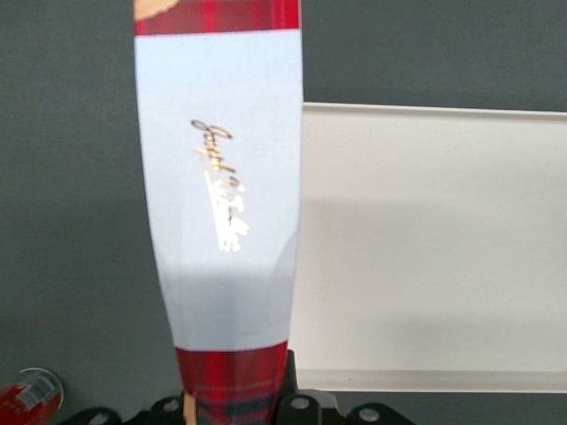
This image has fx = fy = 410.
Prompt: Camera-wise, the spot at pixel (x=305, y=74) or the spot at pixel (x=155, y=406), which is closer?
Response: the spot at pixel (x=155, y=406)

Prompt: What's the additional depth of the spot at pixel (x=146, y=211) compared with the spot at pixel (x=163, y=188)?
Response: 276 mm

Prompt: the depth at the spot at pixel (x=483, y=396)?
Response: 405 mm

